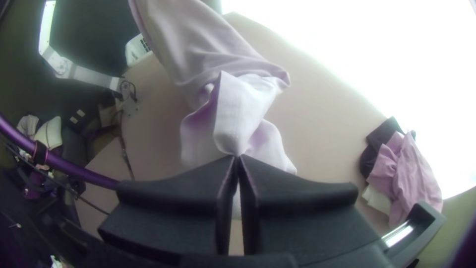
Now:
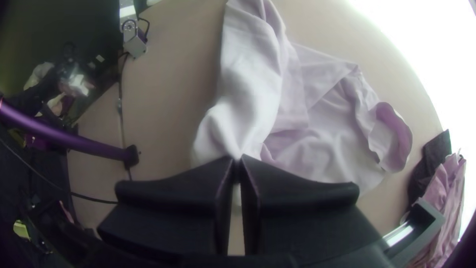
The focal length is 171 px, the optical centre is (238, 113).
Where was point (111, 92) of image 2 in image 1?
[114, 144]
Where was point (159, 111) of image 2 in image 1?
[161, 155]
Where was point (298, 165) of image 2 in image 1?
hidden
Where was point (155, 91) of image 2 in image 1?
[154, 140]
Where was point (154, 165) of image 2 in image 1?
hidden
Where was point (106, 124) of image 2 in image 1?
[115, 170]
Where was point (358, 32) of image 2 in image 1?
[297, 67]
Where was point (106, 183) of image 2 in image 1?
hidden
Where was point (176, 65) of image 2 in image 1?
[166, 119]
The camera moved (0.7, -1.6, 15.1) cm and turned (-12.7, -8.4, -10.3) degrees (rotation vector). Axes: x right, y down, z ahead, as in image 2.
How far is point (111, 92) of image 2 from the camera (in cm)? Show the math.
In image 1: (114, 144)
Lens distortion: too large to triangulate
Depth ≈ 41.8 cm
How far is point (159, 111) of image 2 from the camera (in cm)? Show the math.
In image 1: (161, 155)
Lens distortion: too large to triangulate
Depth ≈ 35.0 cm
